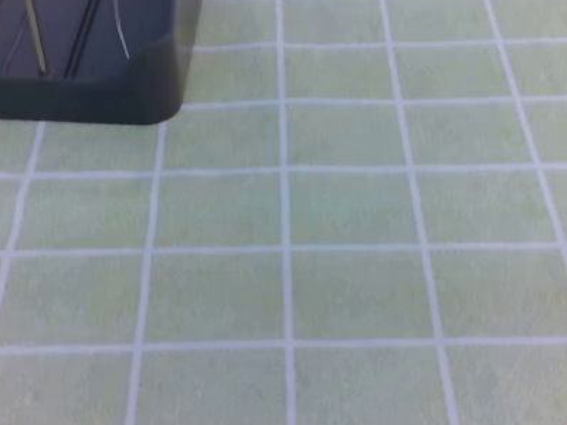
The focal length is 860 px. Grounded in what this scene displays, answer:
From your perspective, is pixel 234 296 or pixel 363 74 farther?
pixel 363 74

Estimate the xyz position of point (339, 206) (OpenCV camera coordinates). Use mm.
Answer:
(20, -2, 311)

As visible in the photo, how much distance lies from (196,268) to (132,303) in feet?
0.082

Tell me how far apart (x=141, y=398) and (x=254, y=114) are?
134mm

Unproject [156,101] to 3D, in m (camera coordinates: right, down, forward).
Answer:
(-0.049, -0.043, 0.334)

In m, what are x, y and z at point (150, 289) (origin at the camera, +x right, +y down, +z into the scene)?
(-0.044, 0.026, 0.284)

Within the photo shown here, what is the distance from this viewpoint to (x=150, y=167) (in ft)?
1.062

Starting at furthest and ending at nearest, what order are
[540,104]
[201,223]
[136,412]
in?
[540,104], [201,223], [136,412]

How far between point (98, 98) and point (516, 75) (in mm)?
172

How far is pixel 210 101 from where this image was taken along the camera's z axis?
1.149 ft

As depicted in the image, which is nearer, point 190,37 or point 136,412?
point 136,412

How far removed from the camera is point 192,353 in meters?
0.267

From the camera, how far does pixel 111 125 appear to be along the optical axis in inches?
13.33

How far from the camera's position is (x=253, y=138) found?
33.6cm

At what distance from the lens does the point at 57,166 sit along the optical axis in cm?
32.4

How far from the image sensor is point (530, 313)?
0.280 metres

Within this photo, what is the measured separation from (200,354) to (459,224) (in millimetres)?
105

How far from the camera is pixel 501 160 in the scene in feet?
1.080

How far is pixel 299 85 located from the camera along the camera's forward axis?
358mm

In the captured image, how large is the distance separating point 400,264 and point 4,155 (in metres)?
0.154

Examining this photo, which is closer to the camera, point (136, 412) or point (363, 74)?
point (136, 412)

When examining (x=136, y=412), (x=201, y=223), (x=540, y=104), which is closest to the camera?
(x=136, y=412)
